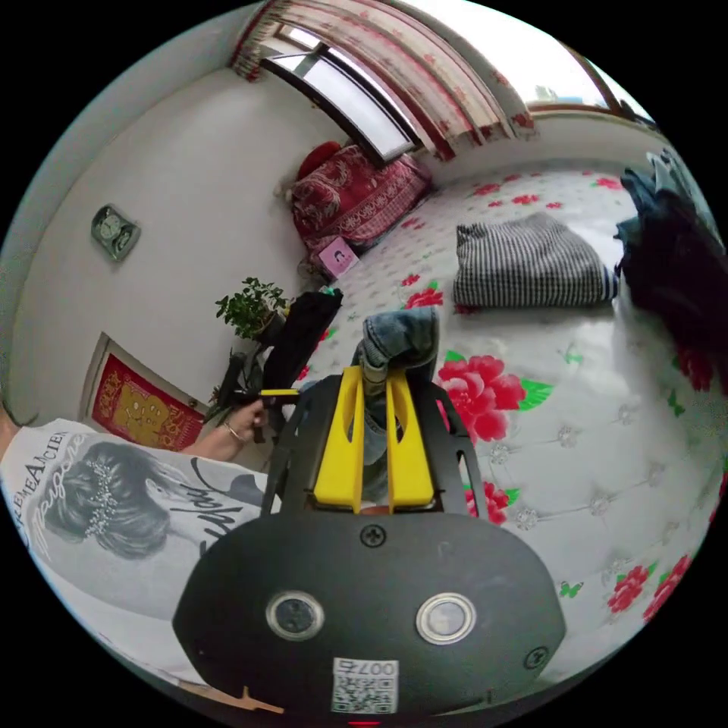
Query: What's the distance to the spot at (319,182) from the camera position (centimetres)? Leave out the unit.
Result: 108.5
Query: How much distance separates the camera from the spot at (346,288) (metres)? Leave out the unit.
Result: 1.165
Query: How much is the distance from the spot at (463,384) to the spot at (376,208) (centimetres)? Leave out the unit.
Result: 147.8
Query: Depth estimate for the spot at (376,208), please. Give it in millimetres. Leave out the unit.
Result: 1272
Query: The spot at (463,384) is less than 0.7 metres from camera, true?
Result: yes
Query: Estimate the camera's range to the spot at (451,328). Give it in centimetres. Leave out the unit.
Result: 51.8
